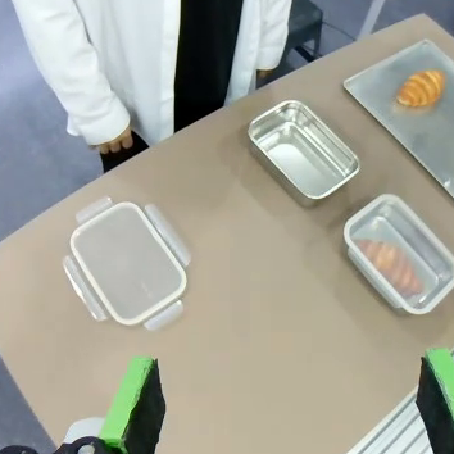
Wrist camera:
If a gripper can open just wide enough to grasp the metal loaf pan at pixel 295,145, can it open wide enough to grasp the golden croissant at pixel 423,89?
Yes.
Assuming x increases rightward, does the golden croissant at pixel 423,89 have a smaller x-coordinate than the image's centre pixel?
No.
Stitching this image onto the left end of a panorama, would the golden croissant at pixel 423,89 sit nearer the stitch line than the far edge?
Yes.
